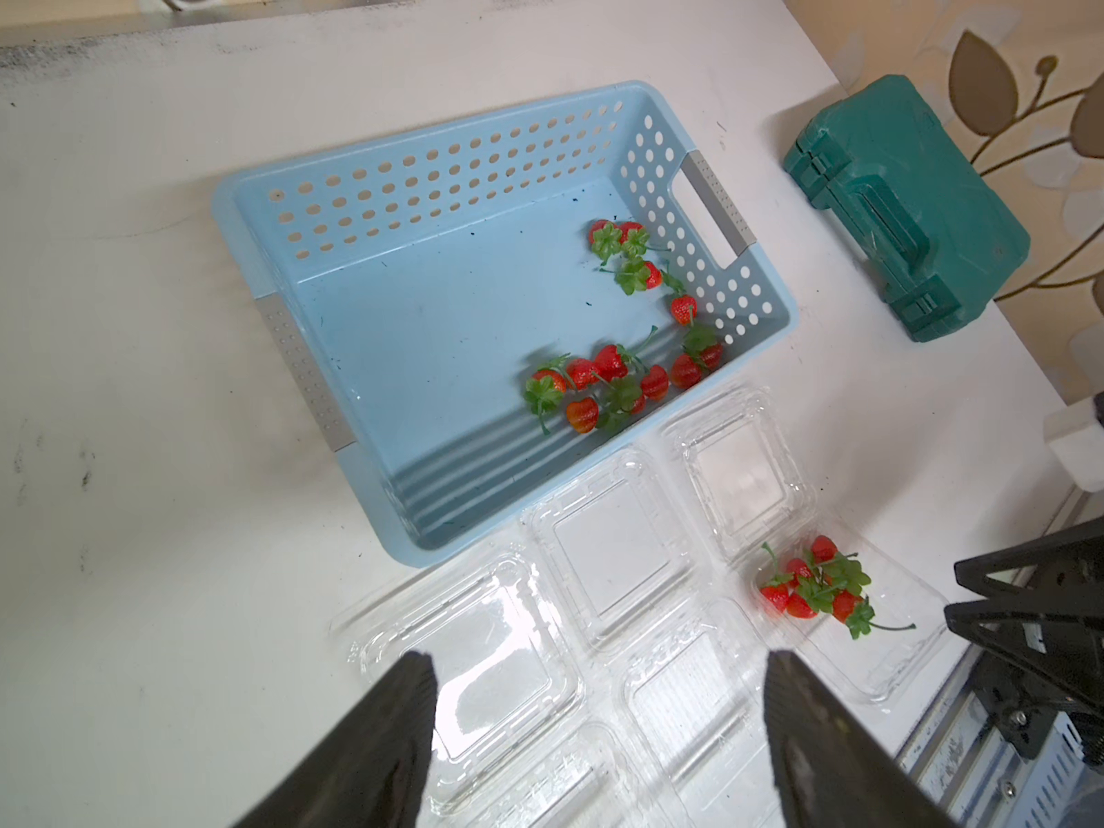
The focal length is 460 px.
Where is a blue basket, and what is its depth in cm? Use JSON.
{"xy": [412, 254], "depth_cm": 33.5}
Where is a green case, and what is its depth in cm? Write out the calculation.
Pixel: (876, 165)
Edges: (834, 104), (985, 306)
Apparent size = sqrt((985 - 834)**2 + (306 - 104)**2) = 252 px
Real size ~ 23.5 cm
Depth = focal length * real size / apparent size = 460 * 23.5 / 252 = 42.9 cm
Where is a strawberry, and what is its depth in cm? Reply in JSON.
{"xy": [655, 381], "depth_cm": 34.9}
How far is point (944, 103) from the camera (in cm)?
55.6
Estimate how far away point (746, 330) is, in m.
0.357
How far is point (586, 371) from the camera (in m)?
0.332
